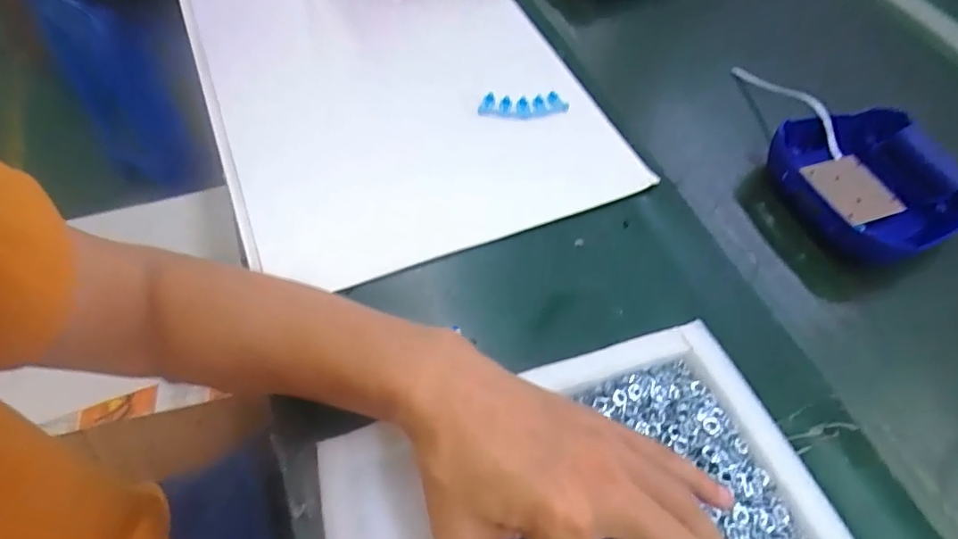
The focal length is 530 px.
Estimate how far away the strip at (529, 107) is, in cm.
58.8
